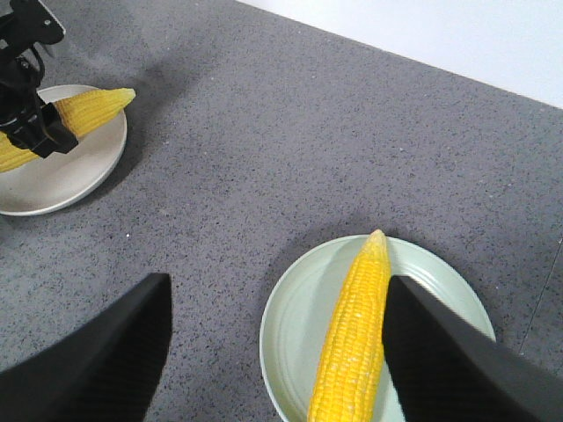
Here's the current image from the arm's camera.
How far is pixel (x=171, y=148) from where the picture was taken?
roughly 533 millimetres
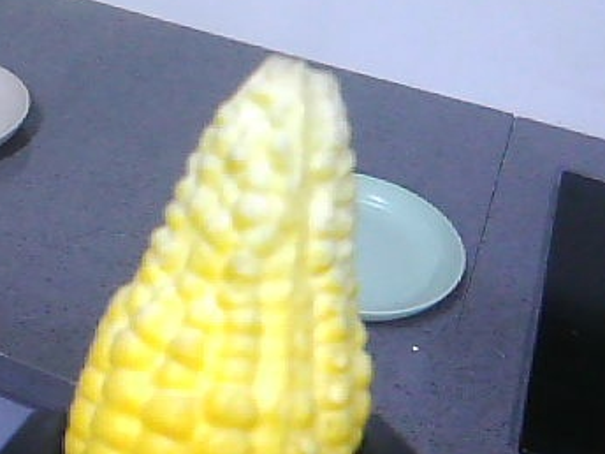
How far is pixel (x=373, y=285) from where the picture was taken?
roughly 765 millimetres
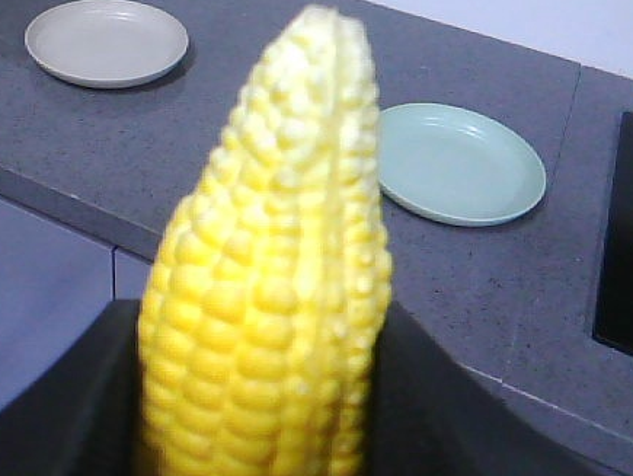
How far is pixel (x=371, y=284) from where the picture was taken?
roughly 101 millimetres
